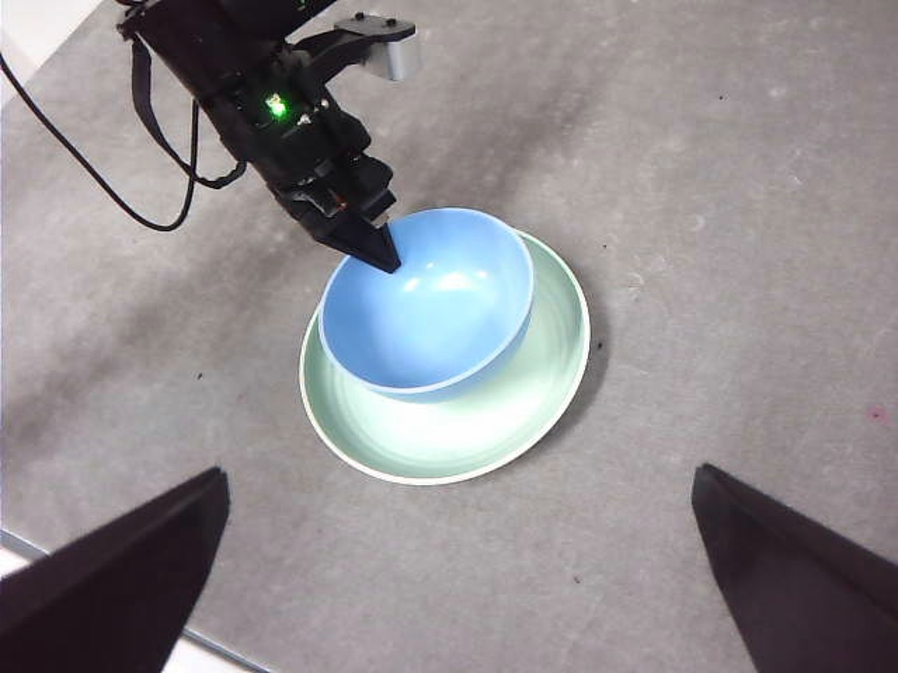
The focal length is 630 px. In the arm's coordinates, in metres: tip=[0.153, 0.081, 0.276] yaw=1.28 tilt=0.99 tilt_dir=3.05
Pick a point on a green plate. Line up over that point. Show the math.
Green plate: at (459, 438)
Spot straight below the gripper: (599, 660)
Offset right in the image ≈ -0.074 m
Offset up in the image ≈ 0.129 m
Image right, in the arm's axes = (cos(yaw), sin(yaw)) = (cos(1.28), sin(1.28)) = (0.287, 0.958)
Image up, in the arm's axes = (-sin(yaw), cos(yaw)) = (-0.958, 0.287)
Move = offset right * image right + offset up * image up = -0.074 * (0.287, 0.958) + 0.129 * (-0.958, 0.287) = (-0.145, -0.034) m
New position = tip + move = (0.153, 0.081) + (-0.145, -0.034) = (0.008, 0.047) m
Length of the move = sqrt((-0.145)^2 + (-0.034)^2) = 0.149 m
Lined up before moving (within 0.02 m)? 0.149 >= 0.02, so no
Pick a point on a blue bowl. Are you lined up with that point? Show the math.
Blue bowl: at (423, 330)
Spot straight below the gripper: (599, 660)
Offset right in the image ≈ -0.093 m
Offset up in the image ≈ 0.199 m
Image right, in the arm's axes = (cos(yaw), sin(yaw)) = (cos(1.28), sin(1.28)) = (0.287, 0.958)
Image up, in the arm's axes = (-sin(yaw), cos(yaw)) = (-0.958, 0.287)
Move = offset right * image right + offset up * image up = -0.093 * (0.287, 0.958) + 0.199 * (-0.958, 0.287) = (-0.217, -0.032) m
New position = tip + move = (0.153, 0.081) + (-0.217, -0.032) = (-0.064, 0.049) m
Length of the move = sqrt((-0.217)^2 + (-0.032)^2) = 0.219 m
Lined up (within 0.02 m)? 0.219 >= 0.02, so no
